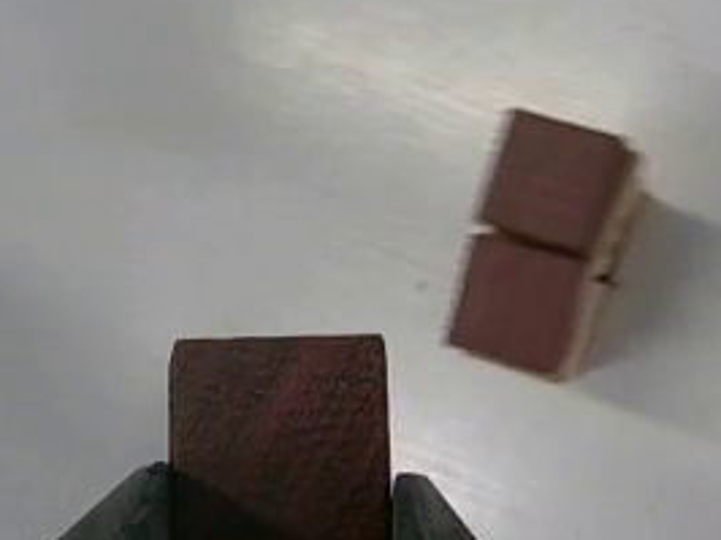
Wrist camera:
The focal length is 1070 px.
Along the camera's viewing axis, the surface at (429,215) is 38 centimetres out.
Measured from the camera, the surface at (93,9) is 43 centimetres away.
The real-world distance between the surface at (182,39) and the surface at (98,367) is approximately 13 centimetres.
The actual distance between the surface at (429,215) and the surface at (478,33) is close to 6 centimetres.
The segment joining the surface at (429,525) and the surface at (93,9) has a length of 36 centimetres.
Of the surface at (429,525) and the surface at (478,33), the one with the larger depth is the surface at (478,33).
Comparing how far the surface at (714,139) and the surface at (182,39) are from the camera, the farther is the surface at (182,39).
